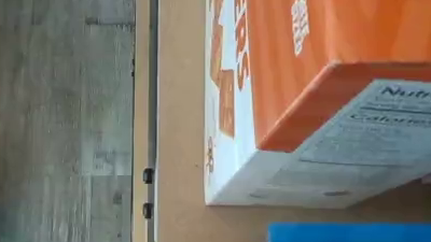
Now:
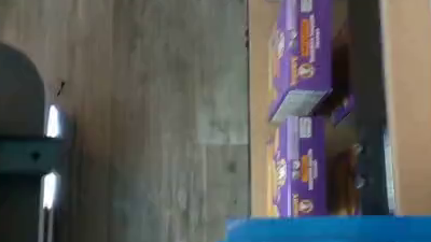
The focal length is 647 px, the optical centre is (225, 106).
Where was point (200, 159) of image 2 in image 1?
[84, 191]
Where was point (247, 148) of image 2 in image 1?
[131, 180]
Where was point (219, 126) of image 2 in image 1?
[105, 157]
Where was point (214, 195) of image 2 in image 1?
[98, 228]
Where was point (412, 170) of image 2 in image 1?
[173, 198]
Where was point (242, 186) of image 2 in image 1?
[128, 219]
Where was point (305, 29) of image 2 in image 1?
hidden
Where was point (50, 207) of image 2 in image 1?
out of view
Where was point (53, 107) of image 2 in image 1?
out of view
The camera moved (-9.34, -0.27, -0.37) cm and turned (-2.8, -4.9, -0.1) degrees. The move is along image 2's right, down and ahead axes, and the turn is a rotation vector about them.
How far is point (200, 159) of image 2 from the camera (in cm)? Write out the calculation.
Match in image 1: (84, 191)
Lens distortion: small
Corrected for the turn = (84, 191) rotated by (2.8, 4.9, 0.1) degrees = (141, 158)
Disparity in x = 141 - 200 = -59 px
Pixels from centre = 141 - 225 = -84 px
Depth = (focal length · move right - pixels from centre · move ahead) / disparity = (647 · (-9.34) - (-84) · (-0.37)) / (-59) = (-6042.98 - 31.08) / (-59) = -6074.06 / (-59) = 103.0 cm
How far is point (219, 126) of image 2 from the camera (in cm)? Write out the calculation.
Match in image 1: (105, 157)
Lens distortion: small
Corrected for the turn = (105, 157) rotated by (2.8, 4.9, 0.1) degrees = (162, 125)
Disparity in x = 162 - 219 = -57 px
Pixels from centre = 162 - 225 = -63 px
Depth = (focal length · move right - pixels from centre · move ahead) / disparity = (647 · (-9.34) - (-63) · (-0.37)) / (-57) = (-6042.98 - 23.31) / (-57) = -6066.29 / (-57) = 106.4 cm
